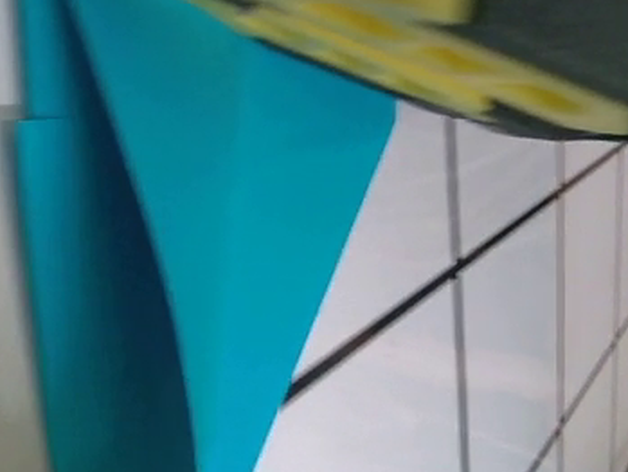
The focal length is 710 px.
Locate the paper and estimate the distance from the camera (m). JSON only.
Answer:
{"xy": [220, 274], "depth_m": 0.115}

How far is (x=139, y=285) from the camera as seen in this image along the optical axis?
101 mm

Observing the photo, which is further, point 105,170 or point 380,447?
point 380,447

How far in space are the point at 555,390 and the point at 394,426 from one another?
0.145 metres

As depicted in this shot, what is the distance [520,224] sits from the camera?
9.83 inches

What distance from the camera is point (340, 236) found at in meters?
0.148

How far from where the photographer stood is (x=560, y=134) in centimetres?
12.1

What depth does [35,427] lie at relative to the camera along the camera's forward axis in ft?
0.291

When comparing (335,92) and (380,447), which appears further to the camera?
(380,447)

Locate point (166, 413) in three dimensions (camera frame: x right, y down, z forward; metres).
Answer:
(-0.023, 0.027, 0.106)

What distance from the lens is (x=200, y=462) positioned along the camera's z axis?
11.3cm

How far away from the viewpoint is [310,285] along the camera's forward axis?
13.9 cm

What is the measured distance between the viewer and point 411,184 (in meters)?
0.179

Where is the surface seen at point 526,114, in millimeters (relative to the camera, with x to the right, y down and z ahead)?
(31, -18, 111)

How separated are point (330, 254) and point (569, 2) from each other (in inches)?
3.38

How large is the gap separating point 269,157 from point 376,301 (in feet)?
0.178

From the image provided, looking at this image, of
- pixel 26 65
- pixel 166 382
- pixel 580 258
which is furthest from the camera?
pixel 580 258
